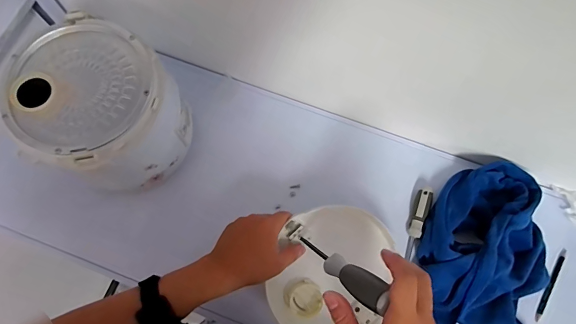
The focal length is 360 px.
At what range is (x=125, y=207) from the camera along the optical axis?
2.944ft

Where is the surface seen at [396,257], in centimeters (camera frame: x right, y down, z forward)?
(10.4, 9.1, 33.6)

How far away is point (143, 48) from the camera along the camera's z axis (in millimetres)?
473

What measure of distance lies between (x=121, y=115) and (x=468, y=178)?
53.0 centimetres

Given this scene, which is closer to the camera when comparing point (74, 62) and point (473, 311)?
point (74, 62)

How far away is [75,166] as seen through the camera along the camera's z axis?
441mm

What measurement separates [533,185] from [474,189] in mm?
97

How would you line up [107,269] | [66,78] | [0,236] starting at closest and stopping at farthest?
[66,78] < [0,236] < [107,269]

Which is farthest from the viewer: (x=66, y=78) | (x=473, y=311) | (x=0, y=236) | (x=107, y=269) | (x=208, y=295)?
(x=107, y=269)

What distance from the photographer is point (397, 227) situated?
59.4cm

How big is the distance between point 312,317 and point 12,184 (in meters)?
0.614

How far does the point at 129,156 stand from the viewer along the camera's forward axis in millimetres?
468

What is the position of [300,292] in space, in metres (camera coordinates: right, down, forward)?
(0.020, 0.196, 0.524)

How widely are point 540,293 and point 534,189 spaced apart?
169 mm

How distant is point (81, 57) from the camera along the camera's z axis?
0.473 metres

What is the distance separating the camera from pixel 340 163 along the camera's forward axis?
2.048 ft

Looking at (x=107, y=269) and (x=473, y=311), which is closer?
(x=473, y=311)

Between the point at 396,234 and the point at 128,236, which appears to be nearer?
the point at 396,234

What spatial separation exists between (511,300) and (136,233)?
2.763ft

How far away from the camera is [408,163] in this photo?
629mm

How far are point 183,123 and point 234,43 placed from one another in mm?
194

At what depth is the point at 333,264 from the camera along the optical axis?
421 mm

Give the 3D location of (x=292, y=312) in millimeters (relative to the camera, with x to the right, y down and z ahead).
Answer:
(7, 224, 518)
